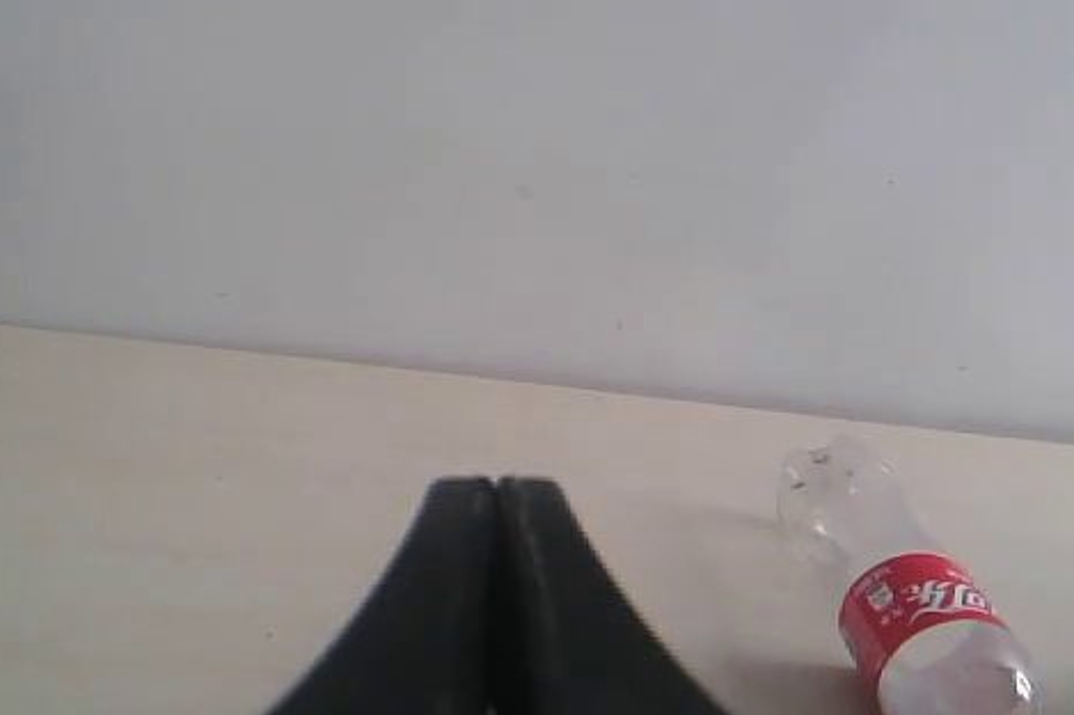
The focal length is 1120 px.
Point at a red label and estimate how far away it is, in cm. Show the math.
Location: (917, 592)
Edges: (845, 640), (970, 580)
Apparent span = sqrt((970 - 845)**2 + (640 - 580)**2) = 139 px
Real span ~ 5.7 cm
Distance = focal length * real span / apparent span = 1120 * 5.7 / 139 = 45.9 cm
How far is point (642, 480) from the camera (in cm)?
62.6
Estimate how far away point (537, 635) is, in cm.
8.5
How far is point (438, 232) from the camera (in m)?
0.68
